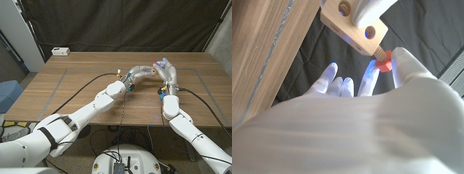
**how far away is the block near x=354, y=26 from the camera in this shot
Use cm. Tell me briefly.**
It's 9.8 cm away.

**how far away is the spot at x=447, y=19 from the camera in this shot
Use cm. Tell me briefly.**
It's 61.1 cm away.

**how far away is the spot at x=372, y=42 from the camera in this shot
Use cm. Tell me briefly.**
It's 10.4 cm away.

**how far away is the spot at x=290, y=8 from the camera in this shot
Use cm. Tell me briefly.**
It's 27.7 cm away.

